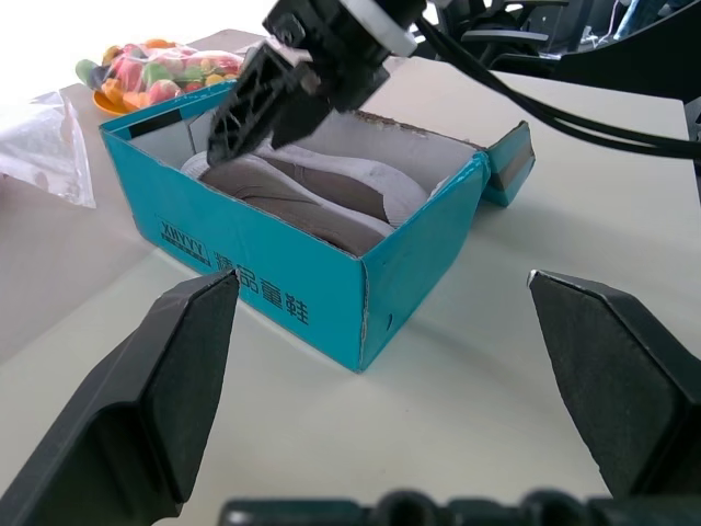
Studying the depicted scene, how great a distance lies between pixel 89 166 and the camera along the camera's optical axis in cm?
42.4

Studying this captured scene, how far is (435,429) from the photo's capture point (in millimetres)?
226

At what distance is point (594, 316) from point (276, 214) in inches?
8.04

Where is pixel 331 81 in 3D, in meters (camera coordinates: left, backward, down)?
(0.009, -0.229, -0.098)

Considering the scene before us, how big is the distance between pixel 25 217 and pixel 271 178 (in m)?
0.238

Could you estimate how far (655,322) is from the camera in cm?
7.1

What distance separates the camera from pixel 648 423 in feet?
0.209

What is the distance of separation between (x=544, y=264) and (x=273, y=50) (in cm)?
24.2

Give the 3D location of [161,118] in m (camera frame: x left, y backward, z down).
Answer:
(0.139, -0.320, -0.110)

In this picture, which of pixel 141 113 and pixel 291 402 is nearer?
pixel 291 402

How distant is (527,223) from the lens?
365 millimetres

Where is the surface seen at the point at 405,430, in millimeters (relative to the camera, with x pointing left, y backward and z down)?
(-30, -225, 86)

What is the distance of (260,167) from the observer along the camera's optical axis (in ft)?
0.940

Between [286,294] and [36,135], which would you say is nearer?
[286,294]

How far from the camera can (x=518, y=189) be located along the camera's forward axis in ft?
1.237

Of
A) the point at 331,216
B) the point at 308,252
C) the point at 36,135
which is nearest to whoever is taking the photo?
the point at 308,252

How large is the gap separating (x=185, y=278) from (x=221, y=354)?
0.242 meters

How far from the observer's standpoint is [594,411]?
0.076 metres

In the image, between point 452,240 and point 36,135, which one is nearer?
point 452,240

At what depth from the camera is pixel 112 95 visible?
50.7 centimetres

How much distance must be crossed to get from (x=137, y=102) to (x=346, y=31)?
37.5 centimetres

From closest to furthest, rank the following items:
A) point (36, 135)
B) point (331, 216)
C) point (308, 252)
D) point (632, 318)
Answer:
point (632, 318) → point (308, 252) → point (331, 216) → point (36, 135)

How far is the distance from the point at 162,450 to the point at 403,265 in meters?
0.183
